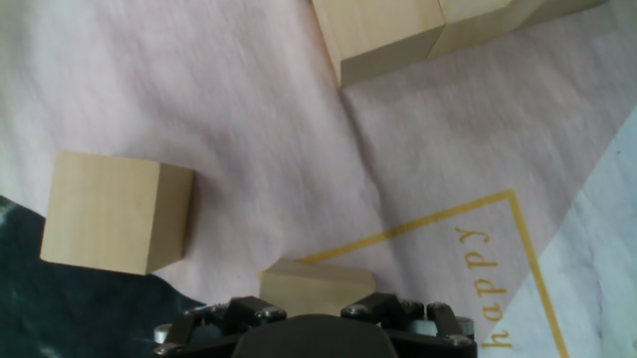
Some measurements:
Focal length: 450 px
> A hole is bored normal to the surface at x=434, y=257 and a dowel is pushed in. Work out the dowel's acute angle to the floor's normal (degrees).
0°
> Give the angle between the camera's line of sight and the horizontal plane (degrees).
86°
